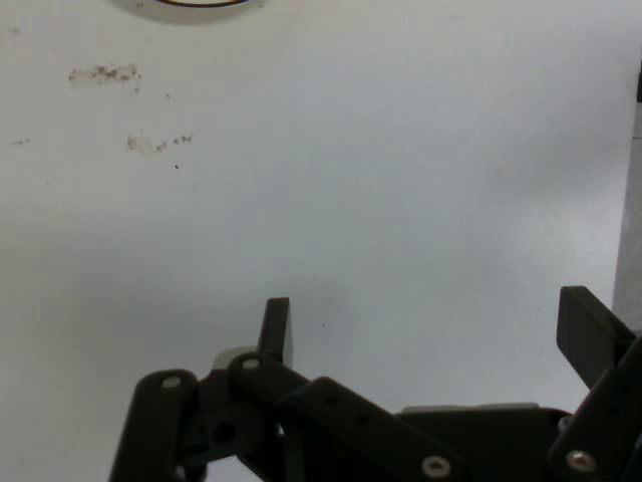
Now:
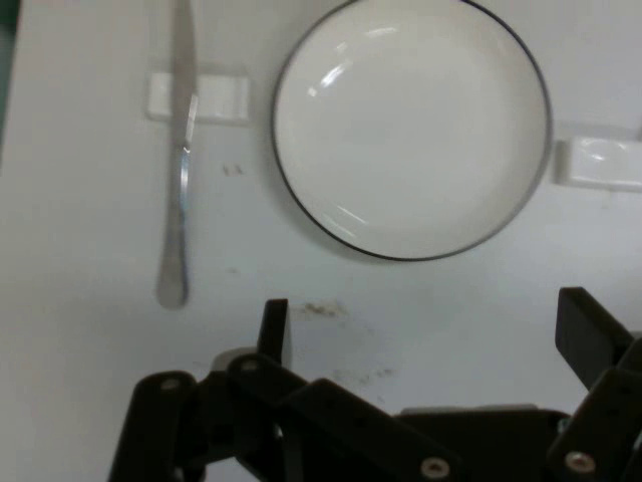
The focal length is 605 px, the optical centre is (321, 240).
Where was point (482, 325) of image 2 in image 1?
[285, 94]
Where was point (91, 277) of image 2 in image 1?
out of view
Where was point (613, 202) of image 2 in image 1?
out of view
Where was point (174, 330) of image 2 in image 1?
out of view
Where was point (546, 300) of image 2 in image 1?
[349, 68]
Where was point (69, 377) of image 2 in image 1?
out of view
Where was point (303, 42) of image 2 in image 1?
out of view
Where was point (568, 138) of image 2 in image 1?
out of view
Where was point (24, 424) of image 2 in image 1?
out of view
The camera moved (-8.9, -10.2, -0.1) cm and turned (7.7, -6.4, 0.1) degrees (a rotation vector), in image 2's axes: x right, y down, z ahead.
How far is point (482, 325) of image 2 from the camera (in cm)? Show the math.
Match in image 1: (285, 94)
Lens distortion: small
With the camera's turn undone = (285, 94) rotated by (-7.7, 6.4, -0.1) degrees = (353, 178)
Parallax in y = 178 - 325 = -147 px
Pixels from centre = 178 - 240 = -62 px
Depth = (focal length · move down - pixels from centre · move ahead) / parallax = (605 · (-10.2) - (-62) · (-0.1)) / (-147) = (-6171 - 6.2) / (-147) = -6177.2 / (-147) = 42.0 cm
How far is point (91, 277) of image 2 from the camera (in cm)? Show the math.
Match in image 1: out of view, so can't triangulate
Estimated depth ≈ 44.4 cm
